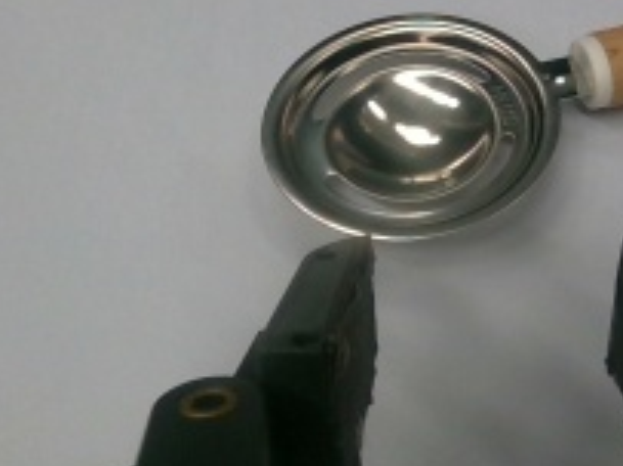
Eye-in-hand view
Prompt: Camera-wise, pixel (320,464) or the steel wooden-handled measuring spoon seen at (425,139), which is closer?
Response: pixel (320,464)

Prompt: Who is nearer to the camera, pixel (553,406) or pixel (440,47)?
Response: pixel (553,406)

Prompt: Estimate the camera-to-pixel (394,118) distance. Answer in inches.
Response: 6.6 inches

